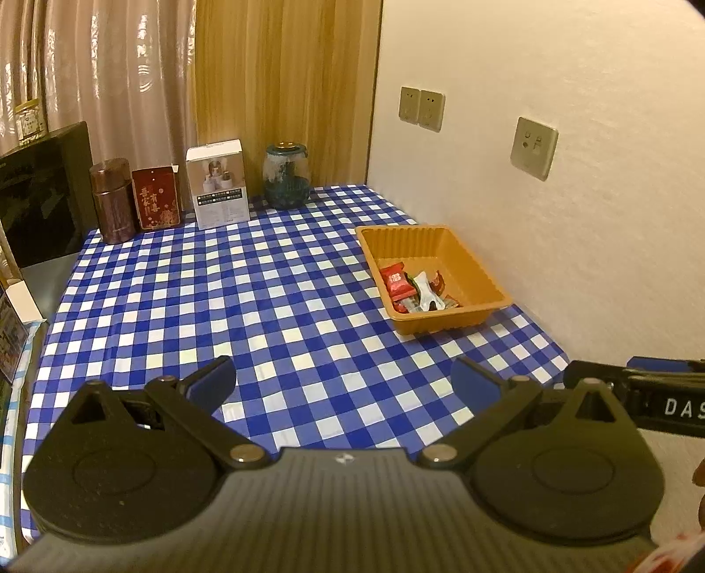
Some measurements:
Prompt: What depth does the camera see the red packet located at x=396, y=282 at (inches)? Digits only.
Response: 21.3

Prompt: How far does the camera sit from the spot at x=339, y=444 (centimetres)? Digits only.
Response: 35.2

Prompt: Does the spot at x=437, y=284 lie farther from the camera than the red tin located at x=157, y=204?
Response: no

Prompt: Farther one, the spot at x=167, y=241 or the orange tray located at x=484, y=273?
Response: spot at x=167, y=241

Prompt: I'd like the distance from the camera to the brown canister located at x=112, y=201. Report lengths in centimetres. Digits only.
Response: 62.5

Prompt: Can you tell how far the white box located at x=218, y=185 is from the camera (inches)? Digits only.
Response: 28.0

